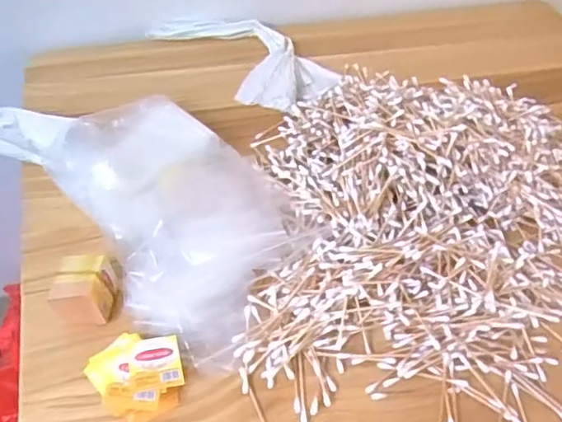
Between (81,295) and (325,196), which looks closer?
(81,295)

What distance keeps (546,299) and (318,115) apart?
11.55 inches

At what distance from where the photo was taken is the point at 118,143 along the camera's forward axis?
1.981ft

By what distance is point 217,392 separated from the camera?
1.516 ft

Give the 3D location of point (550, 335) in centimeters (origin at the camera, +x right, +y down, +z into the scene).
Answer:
(23.5, 10.8, 51.1)

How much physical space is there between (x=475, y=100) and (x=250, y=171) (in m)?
0.247

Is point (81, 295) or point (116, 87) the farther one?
point (116, 87)

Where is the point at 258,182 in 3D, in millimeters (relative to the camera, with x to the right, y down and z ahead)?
(-23, -29, 598)

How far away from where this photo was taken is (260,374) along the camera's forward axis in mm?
474

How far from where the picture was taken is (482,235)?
1.817ft

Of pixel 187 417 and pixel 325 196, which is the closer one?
pixel 187 417

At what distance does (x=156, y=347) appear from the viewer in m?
0.464

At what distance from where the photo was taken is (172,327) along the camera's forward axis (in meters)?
0.475

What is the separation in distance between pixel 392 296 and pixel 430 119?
0.197 m

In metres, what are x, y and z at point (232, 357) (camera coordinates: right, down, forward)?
(-0.039, 0.118, 0.473)

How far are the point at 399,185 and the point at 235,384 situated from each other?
0.823ft

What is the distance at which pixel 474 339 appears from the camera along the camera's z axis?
19.52 inches

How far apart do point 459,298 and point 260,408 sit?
19.6cm

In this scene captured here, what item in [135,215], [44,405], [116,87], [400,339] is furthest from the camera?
[116,87]

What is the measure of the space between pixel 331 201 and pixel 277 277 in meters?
0.098

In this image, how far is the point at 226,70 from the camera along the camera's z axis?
2.537 feet

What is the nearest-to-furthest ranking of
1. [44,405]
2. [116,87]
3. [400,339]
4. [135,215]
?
1. [44,405]
2. [400,339]
3. [135,215]
4. [116,87]

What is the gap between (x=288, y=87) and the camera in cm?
70.5
